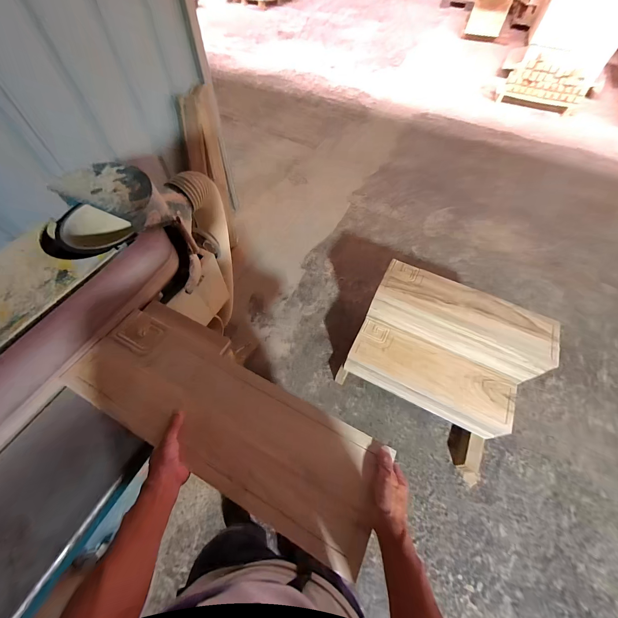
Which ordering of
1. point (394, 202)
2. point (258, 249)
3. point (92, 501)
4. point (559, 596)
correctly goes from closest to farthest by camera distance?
point (92, 501) → point (559, 596) → point (258, 249) → point (394, 202)

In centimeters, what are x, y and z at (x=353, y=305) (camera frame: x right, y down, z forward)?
(27.3, -2.4, 167.8)

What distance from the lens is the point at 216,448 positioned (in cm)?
53.0

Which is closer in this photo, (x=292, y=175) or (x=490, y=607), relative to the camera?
(x=490, y=607)

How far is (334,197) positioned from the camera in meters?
2.28

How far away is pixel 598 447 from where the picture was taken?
1222mm

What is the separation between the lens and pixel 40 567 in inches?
18.60

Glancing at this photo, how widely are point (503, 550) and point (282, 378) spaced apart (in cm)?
112.7

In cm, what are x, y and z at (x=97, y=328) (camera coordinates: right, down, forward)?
(-50.2, 4.7, 64.6)

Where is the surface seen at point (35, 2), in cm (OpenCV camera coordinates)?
(-90.1, -101.2, 89.6)

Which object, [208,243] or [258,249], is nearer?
[208,243]

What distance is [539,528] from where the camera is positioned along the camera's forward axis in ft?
3.52

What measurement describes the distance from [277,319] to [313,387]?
47.3 centimetres

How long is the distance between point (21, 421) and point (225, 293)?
65.7cm

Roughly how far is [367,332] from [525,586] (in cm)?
107.2

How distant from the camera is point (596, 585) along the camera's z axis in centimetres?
97.5

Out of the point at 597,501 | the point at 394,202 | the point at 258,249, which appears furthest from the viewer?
the point at 394,202

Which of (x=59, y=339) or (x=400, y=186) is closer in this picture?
(x=59, y=339)

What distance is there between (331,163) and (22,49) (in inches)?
77.14

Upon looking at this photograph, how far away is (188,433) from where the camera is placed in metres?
0.55

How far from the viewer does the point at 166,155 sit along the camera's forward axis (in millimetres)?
1524

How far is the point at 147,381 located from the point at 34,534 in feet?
0.96

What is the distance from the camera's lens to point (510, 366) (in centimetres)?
109.5
